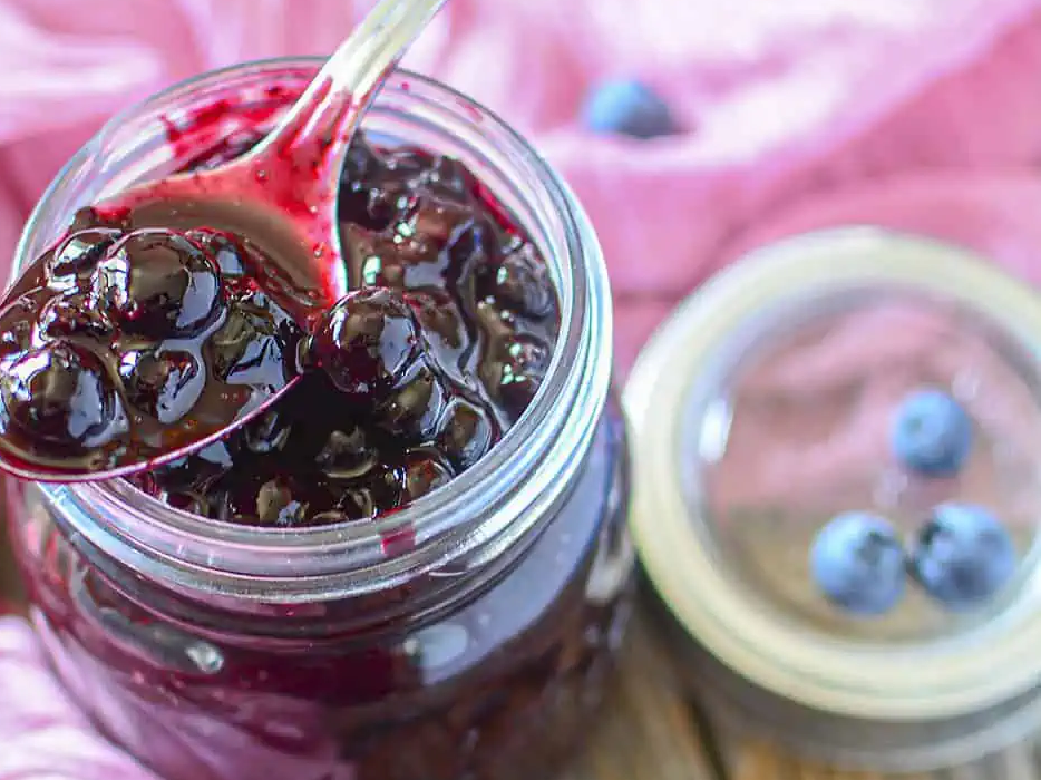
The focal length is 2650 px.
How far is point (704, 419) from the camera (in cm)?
40.7
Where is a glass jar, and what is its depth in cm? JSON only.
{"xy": [362, 608], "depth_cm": 31.5}
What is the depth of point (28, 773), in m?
0.356
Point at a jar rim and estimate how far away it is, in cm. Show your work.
Position in the image: (433, 513)
Endpoints: (167, 577), (556, 175)
Span in pixels = √((556 − 167)² + (577 − 175)²) = 559 px
Actual span ≈ 6.5 cm
Distance = focal length × actual span ÷ span in pixels = 2650 × 6.5 ÷ 559 = 30.8 cm
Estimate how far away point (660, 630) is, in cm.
40.2
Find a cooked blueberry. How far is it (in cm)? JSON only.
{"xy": [58, 400], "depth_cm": 28.9}
